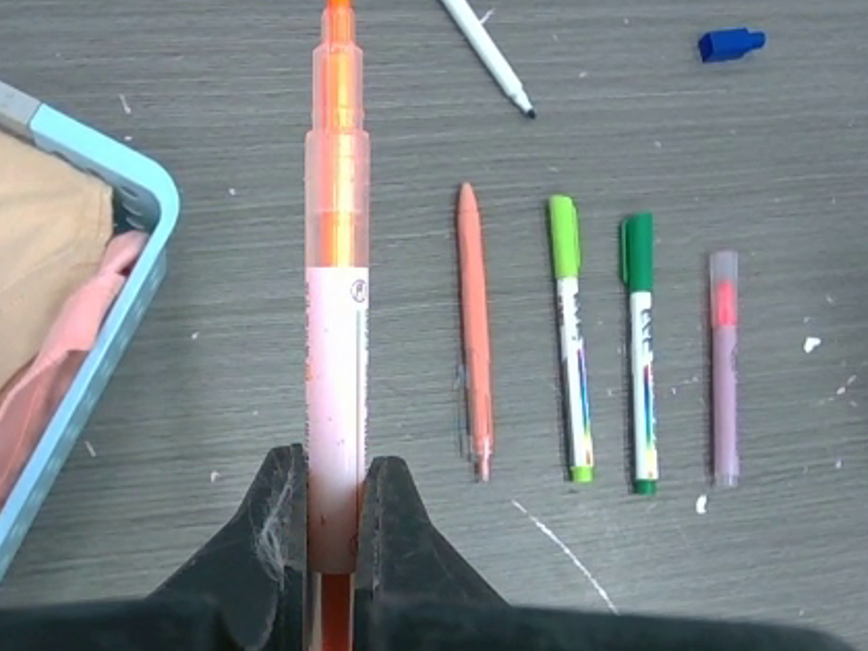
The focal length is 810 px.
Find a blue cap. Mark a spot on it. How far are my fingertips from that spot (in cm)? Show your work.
Where the fingertips would meet: pixel (326, 463), depth ≈ 14.9 cm
Blue cap: pixel (732, 44), depth ≈ 42.8 cm
Forward = object depth - fingertip depth = 42.8 - 14.9 = 27.9 cm
Right of the fingertips ≈ 21.2 cm
Down from the fingertips ≈ -19.0 cm
Distance = sqrt(forward^2 + right^2 + down^2) = sqrt(27.9^2 + 21.2^2 + (-19.0)^2) = 39.9 cm
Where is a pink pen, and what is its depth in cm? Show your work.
Pixel: (721, 262)
Edge pixels: (725, 251), (725, 486)
Size in pixels = 486 - 251 = 235 px
Physical size ≈ 11.9 cm
Distance = focal length * physical size / size in pixels = 810 * 11.9 / 235 = 41.0 cm
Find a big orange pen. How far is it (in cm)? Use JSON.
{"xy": [334, 144], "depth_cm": 12.0}
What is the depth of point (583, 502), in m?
0.391
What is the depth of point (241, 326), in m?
0.383
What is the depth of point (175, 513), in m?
0.366
